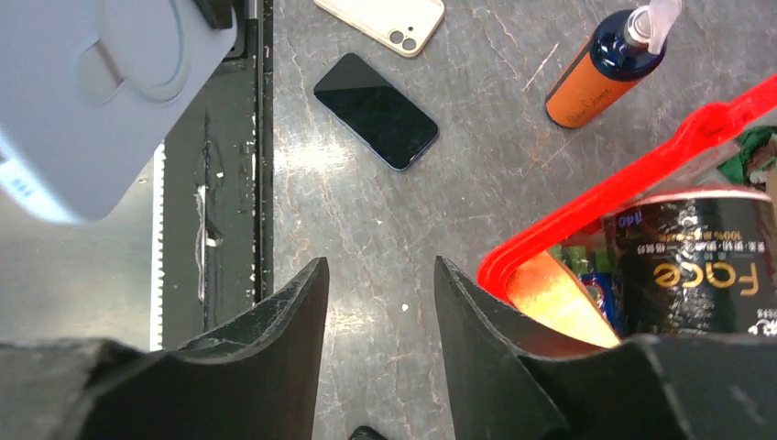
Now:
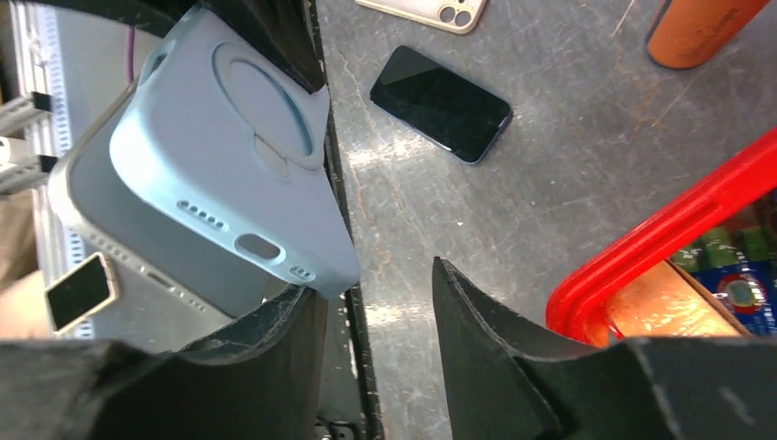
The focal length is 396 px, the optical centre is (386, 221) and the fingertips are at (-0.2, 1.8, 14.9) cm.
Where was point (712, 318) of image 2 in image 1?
[580, 299]
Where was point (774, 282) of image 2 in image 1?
[611, 290]
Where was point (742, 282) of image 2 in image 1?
[593, 287]
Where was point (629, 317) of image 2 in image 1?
[524, 295]
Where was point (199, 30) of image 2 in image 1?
out of view
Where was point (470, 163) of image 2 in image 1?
[397, 169]
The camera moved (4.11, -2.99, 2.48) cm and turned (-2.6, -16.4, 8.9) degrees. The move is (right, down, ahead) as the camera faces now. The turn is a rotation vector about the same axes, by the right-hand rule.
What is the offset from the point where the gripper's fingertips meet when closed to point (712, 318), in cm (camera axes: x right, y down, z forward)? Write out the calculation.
Match in image 1: (580, 299)
Lens distortion: small
Without the rotation = (580, 299) rotated by (2.6, 16.4, -8.9) degrees = (758, 248)
Disparity in y = 248 - 318 = -70 px
Pixels from centre = 248 - 221 = 27 px
Depth = (focal length * move down - pixels from centre * move ahead) / disparity = (396 * (-2.99) - 27 * 2.48) / (-70) = (-1184.04 - 66.96) / (-70) = -1251 / (-70) = 17.9 cm
Right of the camera ≈ 14.9 cm
Down from the camera ≈ 4.5 cm
From the fingertips = (right, down, depth) - fingertips = (14.9, 4.5, 17.9) - (-0.2, 1.8, 14.9) = (15.1, 2.7, 3.0) cm
Would closing now pinch that exact spot? no
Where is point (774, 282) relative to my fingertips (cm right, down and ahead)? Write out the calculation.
Match in image 1: (611, 290)
Lens distortion: small
Without the rotation = (611, 290) rotated by (2.6, 16.4, -8.9) degrees = (803, 232)
Disparity in y = 232 - 282 = -50 px
Pixels from centre = 232 - 221 = 11 px
Depth = (focal length * move down - pixels from centre * move ahead) / disparity = (396 * (-2.99) - 11 * 2.48) / (-50) = (-1184.04 - 27.28) / (-50) = -1211.32 / (-50) = 24.2 cm
Right of the camera ≈ 23.9 cm
Down from the camera ≈ 3.8 cm
From the fingertips = (right, down, depth) - fingertips = (23.9, 3.8, 24.2) - (-0.2, 1.8, 14.9) = (24.1, 2.0, 9.3) cm
Would closing now pinch that exact spot? no
